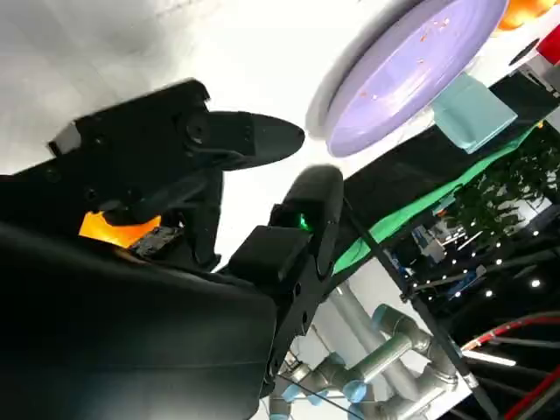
What's the camera depth reading for the surface at (x=356, y=221)? No need to be exact. Tell me briefly.
Close to 87 centimetres.
I'd like the distance from the camera to the surface at (x=78, y=17). No need to be exact. Answer in a sentence.
I'd estimate 13 centimetres.
i need the depth for the surface at (x=461, y=302)
No need to be exact. Tell me briefly.
Looks like 438 centimetres.
Please determine how far apart the surface at (x=78, y=17) and the surface at (x=461, y=302) are. No need to be exact. Tell me briefly.
Straight line: 503 centimetres.
